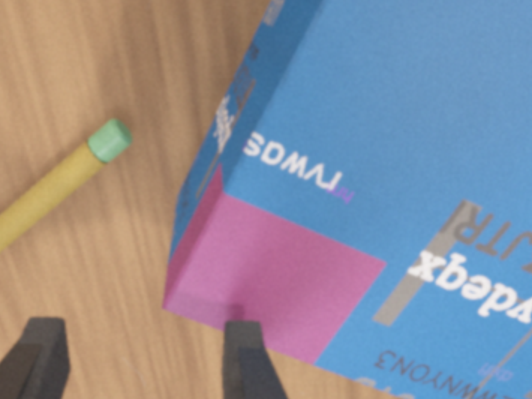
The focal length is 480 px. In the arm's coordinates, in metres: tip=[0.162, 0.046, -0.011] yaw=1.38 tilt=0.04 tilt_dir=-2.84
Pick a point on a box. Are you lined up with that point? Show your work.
Box: pixel (456, 167)
Going straight down, the gripper lands at: (168, 210)
Error right in the image ≈ 0.063 m
Error up in the image ≈ 0.044 m
Image right, in the arm's axes = (cos(yaw), sin(yaw)) = (cos(1.38), sin(1.38)) = (0.190, 0.982)
Image up, in the arm's axes = (-sin(yaw), cos(yaw)) = (-0.982, 0.190)
Move = error right × image right + error up × image up = 0.063 × (0.190, 0.982) + 0.044 × (-0.982, 0.190) = (-0.031, 0.070) m
Target = tip + move = (0.162, 0.046) + (-0.031, 0.070) = (0.131, 0.116) m
Distance to move = √((-0.031)² + 0.070²) = 0.077 m
Lined up (within 0.02 m)? 0.077 ≥ 0.02, so no
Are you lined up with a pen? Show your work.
Pen: pixel (23, 213)
Going straight down, the gripper lands at: (168, 210)
Error right in the image ≈ -0.048 m
Error up in the image ≈ 0.002 m
Image right, in the arm's axes = (cos(yaw), sin(yaw)) = (cos(1.38), sin(1.38)) = (0.190, 0.982)
Image up, in the arm's axes = (-sin(yaw), cos(yaw)) = (-0.982, 0.190)
Move = error right × image right + error up × image up = -0.048 × (0.190, 0.982) + 0.002 × (-0.982, 0.190) = (-0.011, -0.047) m
Target = tip + move = (0.162, 0.046) + (-0.011, -0.047) = (0.151, -0.001) m
Distance to move = √((-0.011)² + (-0.047)²) = 0.048 m
Lined up (within 0.02 m)? 0.048 ≥ 0.02, so no
